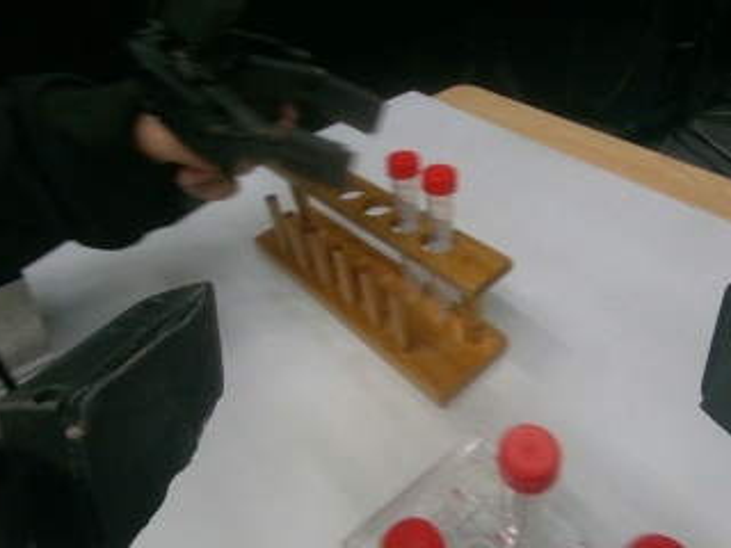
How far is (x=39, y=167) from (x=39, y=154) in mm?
10

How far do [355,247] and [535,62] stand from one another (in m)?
1.476

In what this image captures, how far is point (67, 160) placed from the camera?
313mm

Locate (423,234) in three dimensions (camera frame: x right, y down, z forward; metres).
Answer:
(0.038, -0.026, 0.318)

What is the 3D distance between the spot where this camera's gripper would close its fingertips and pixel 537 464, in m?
0.081

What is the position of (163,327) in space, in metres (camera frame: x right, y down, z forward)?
(-0.029, 0.008, 0.074)

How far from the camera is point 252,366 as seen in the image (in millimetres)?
372

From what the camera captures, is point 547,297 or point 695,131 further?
point 695,131

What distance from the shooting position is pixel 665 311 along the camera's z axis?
1.133 feet

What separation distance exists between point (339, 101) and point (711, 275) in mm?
310

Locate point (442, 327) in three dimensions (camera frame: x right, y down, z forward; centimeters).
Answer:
(5.5, 3.8, 35.1)

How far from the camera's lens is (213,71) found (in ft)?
0.908

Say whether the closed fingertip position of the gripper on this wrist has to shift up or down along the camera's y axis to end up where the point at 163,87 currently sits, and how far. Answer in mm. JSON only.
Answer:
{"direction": "up", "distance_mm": 102}

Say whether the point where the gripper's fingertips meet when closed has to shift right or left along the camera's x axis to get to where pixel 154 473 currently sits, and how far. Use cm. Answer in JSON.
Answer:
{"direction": "left", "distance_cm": 4.8}

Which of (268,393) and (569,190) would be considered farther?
(569,190)

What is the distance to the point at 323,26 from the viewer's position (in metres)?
1.264

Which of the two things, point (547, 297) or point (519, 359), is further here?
point (547, 297)

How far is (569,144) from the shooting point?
567 mm

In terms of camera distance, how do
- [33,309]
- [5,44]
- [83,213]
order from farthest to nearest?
[33,309] > [5,44] > [83,213]

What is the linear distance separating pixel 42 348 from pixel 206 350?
1541mm

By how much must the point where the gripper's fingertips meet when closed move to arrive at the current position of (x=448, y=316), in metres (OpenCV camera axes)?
(0.041, 0.024, 0.243)

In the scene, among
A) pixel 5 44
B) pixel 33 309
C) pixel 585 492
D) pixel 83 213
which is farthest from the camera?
pixel 33 309

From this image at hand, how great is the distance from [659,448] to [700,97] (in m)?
1.655

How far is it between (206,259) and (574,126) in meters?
0.457

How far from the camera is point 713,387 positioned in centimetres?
7.9

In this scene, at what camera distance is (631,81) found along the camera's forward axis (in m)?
1.424

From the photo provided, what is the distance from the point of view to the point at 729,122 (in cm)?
164.3
